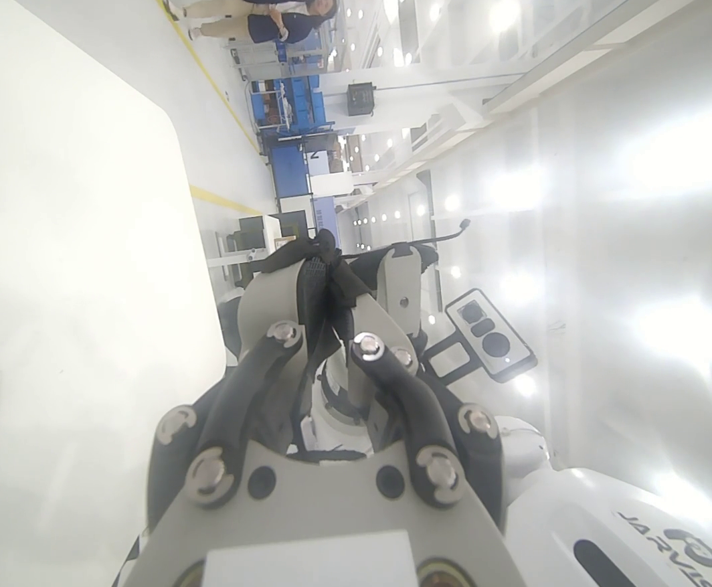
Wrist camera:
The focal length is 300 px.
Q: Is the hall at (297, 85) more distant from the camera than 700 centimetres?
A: no
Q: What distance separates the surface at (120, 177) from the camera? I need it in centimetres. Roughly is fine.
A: The surface at (120, 177) is at a depth of 40 centimetres.
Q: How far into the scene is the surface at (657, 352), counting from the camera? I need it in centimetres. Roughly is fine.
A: Seen from the camera, the surface at (657, 352) lies at a depth of 318 centimetres.
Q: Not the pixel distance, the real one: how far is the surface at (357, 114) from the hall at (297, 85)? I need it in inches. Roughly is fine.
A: Taking depth into account, the surface at (357, 114) and the hall at (297, 85) are 43 inches apart.
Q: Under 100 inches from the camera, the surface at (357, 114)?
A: no
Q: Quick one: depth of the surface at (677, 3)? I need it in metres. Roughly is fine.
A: The depth of the surface at (677, 3) is 2.63 metres.
